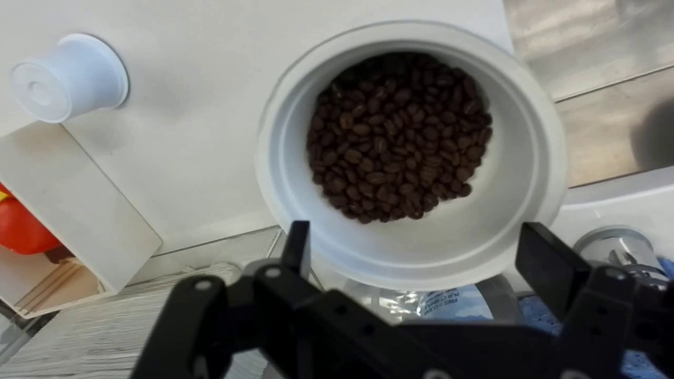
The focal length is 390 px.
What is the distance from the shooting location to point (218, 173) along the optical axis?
29.3cm

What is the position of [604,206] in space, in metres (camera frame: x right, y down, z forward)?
(0.166, 0.009, 0.242)

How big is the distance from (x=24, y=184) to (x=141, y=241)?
0.094 m

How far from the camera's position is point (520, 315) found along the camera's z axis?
26.2 centimetres

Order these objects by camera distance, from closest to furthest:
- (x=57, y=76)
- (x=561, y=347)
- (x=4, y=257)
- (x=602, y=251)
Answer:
1. (x=561, y=347)
2. (x=57, y=76)
3. (x=602, y=251)
4. (x=4, y=257)

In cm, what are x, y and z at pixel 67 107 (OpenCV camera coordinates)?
(-16.1, -5.0, 22.9)

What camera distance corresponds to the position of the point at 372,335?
0.261 feet

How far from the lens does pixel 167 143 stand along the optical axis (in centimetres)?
28.6

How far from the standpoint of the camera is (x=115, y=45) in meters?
0.250

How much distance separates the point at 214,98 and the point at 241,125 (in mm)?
25

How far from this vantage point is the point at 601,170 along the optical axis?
0.873 feet

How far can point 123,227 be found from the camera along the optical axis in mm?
319

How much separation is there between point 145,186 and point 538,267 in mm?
292

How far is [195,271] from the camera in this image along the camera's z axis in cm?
34.9

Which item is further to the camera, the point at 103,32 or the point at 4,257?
the point at 4,257

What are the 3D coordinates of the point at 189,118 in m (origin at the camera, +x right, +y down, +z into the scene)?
(-0.105, -0.051, 0.270)

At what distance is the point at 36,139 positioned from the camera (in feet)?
0.903

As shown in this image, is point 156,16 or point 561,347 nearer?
point 561,347

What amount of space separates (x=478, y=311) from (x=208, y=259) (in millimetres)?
228

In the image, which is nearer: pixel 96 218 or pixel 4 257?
pixel 96 218

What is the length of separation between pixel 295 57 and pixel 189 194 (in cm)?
14.8

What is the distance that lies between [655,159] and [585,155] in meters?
0.043

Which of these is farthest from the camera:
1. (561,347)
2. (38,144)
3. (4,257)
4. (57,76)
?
(4,257)
